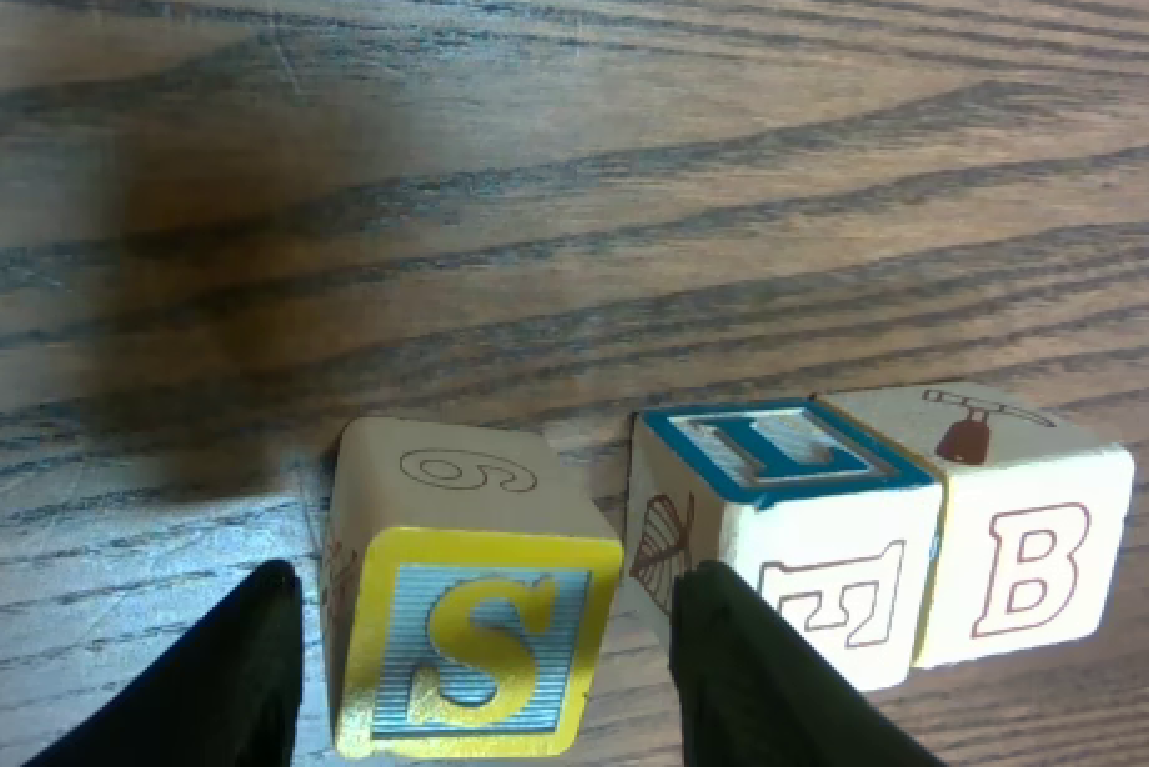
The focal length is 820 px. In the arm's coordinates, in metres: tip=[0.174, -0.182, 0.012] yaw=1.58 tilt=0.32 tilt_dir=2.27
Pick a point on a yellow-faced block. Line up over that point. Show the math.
Yellow-faced block: pixel (475, 553)
Where the gripper would land: (474, 606)
Gap right in the image ≈ -0.002 m
Gap up in the image ≈ 0.011 m
Image right, in the arm's axes = (cos(yaw), sin(yaw)) = (cos(1.58), sin(1.58)) = (-0.009, 1.000)
Image up, in the arm's axes = (-sin(yaw), cos(yaw)) = (-1.000, -0.009)
Move = gap right × image right + gap up × image up = -0.002 × (-0.009, 1.000) + 0.011 × (-1.000, -0.009) = (-0.011, -0.002) m
Goal = tip + move = (0.174, -0.182) + (-0.011, -0.002) = (0.163, -0.184) m
Distance to move = √((-0.011)² + (-0.002)²) = 0.011 m
Already lined up (within 0.02 m)? 0.011 < 0.02, so yes
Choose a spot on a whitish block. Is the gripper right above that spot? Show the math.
Whitish block: pixel (1037, 475)
Where the gripper would land: (474, 606)
Gap right in the image ≈ 0.074 m
Gap up in the image ≈ 0.011 m
Image right, in the arm's axes = (cos(yaw), sin(yaw)) = (cos(1.58), sin(1.58)) = (-0.009, 1.000)
Image up, in the arm's axes = (-sin(yaw), cos(yaw)) = (-1.000, -0.009)
Move = gap right × image right + gap up × image up = 0.074 × (-0.009, 1.000) + 0.011 × (-1.000, -0.009) = (-0.012, 0.074) m
Goal = tip + move = (0.174, -0.182) + (-0.012, 0.074) = (0.162, -0.108) m
Distance to move = √((-0.012)² + 0.074²) = 0.075 m
Lined up (within 0.02 m)? 0.075 ≥ 0.02, so no
